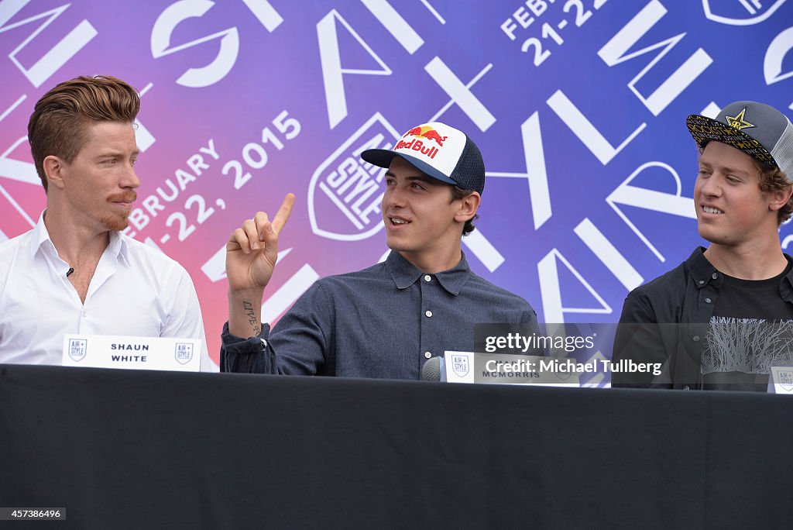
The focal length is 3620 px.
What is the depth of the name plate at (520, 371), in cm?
607.1
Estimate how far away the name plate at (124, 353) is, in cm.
605.2
